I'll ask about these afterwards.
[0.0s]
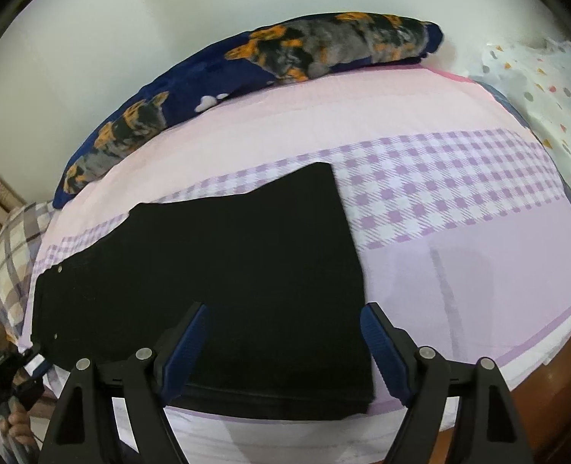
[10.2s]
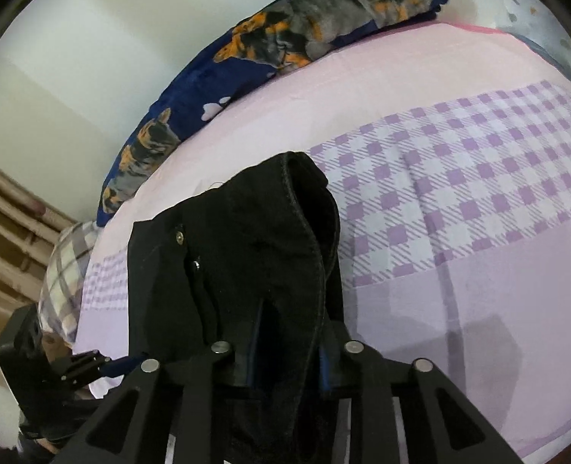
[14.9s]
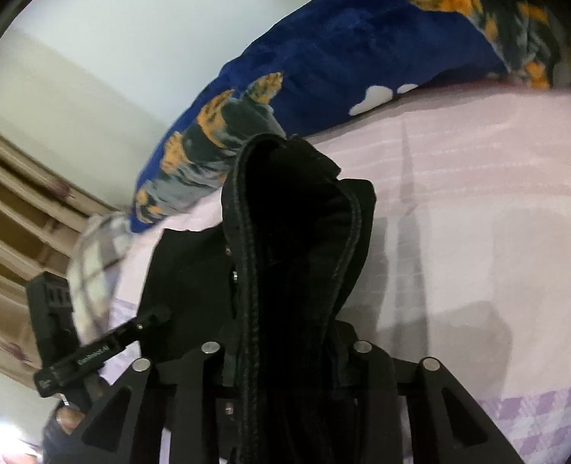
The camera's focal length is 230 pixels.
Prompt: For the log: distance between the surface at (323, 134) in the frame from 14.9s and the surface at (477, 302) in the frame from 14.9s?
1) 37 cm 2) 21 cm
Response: 2)

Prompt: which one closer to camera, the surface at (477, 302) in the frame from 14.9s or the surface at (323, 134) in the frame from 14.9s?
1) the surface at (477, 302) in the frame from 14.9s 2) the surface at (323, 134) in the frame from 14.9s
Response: 1)

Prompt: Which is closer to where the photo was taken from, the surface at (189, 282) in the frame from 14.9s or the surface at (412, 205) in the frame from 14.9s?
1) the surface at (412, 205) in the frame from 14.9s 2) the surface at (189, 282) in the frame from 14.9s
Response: 1)

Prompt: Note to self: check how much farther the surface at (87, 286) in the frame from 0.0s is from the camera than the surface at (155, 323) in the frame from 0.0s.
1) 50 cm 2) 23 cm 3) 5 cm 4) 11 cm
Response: 3)

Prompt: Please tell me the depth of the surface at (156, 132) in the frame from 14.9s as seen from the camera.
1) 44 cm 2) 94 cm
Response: 1)

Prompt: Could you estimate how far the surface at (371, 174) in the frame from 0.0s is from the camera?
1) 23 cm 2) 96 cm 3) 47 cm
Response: 1)

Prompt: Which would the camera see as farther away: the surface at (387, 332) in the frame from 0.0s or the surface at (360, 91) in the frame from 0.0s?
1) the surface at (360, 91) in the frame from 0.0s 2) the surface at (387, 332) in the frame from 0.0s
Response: 1)

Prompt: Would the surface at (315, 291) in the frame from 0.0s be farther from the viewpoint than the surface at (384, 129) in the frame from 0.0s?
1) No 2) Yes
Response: 1)

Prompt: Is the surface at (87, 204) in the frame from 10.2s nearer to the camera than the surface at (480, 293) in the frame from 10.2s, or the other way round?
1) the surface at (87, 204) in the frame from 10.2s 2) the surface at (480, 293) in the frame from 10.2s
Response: 2)

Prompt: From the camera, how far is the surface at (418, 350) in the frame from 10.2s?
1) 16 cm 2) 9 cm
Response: 2)

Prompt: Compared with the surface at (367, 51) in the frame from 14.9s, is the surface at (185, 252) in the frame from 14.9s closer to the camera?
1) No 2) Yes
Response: 1)

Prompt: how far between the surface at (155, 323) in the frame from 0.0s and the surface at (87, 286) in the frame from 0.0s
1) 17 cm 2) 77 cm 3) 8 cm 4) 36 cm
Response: 1)

